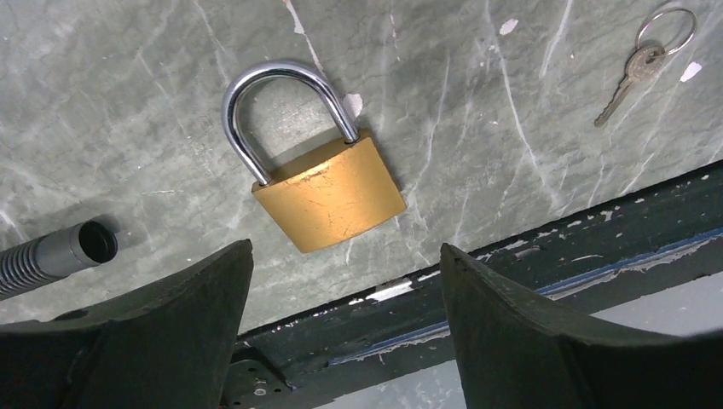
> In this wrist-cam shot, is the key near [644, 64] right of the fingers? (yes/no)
yes
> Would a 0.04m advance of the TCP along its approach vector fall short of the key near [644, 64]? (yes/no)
yes
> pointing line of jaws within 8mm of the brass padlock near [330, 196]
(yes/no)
no
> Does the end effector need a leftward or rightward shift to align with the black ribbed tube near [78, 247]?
left
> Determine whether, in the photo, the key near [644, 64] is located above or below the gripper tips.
above
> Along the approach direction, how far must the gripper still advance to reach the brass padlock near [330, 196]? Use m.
0.042m
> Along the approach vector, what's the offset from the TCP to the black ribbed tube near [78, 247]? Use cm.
1.7cm
